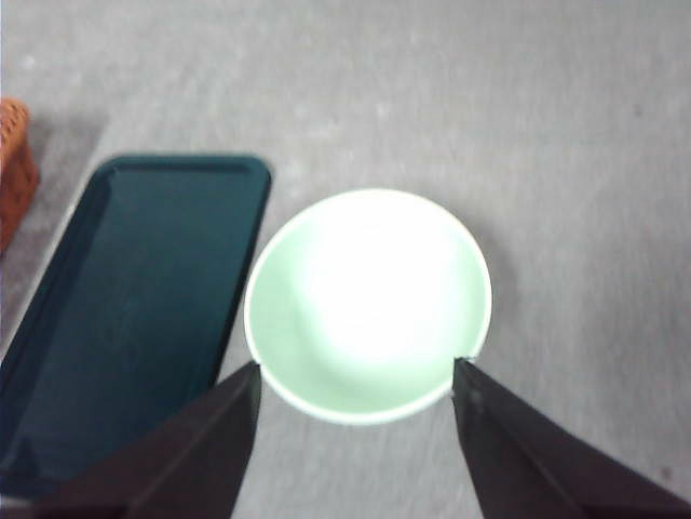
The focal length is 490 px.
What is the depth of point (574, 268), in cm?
30.7
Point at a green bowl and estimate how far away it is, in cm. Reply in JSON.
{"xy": [368, 296], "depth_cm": 32.7}
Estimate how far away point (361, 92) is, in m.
0.414
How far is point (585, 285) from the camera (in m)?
0.300
